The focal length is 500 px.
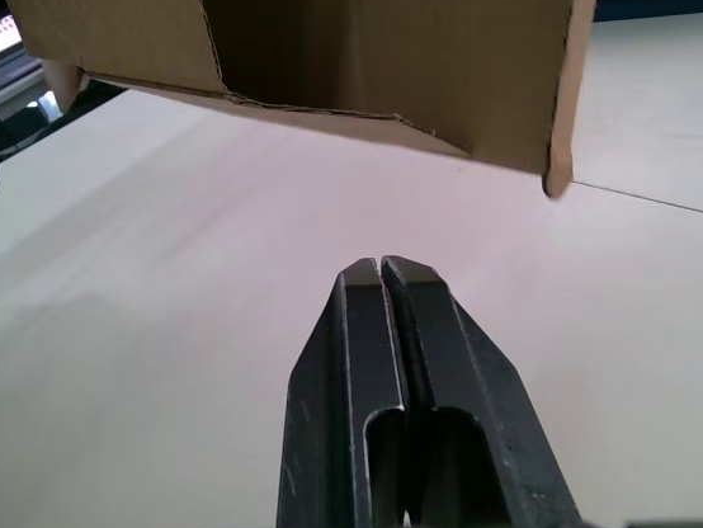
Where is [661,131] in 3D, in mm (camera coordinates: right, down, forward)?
(175, -75, 283)

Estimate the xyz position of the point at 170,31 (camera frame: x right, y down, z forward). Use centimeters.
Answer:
(-4.0, -5.2, 10.8)

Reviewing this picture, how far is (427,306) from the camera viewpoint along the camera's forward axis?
0.073 metres

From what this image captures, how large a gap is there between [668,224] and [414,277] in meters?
0.201

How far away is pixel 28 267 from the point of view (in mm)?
360

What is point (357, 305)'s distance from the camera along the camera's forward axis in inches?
2.92

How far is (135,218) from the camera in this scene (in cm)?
37.7

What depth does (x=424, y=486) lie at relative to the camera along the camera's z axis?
0.214 feet

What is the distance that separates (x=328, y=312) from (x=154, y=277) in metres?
0.261

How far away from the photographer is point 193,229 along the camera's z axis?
0.341 metres

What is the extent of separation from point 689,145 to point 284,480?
294 mm

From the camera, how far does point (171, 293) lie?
289 millimetres

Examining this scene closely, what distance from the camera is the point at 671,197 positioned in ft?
0.792

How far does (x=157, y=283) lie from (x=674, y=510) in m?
0.269

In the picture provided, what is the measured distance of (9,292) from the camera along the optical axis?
0.340 meters

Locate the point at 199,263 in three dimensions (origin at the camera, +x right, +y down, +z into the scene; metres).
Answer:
(-0.094, -0.001, 0.306)
